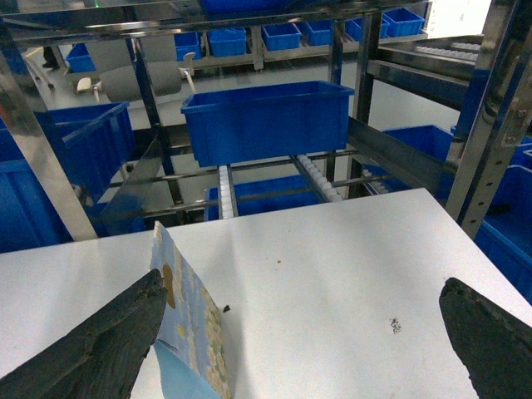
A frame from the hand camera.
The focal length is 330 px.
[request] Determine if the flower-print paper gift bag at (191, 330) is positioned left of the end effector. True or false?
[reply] true
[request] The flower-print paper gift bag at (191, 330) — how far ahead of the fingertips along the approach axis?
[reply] Something like 0.107 m.
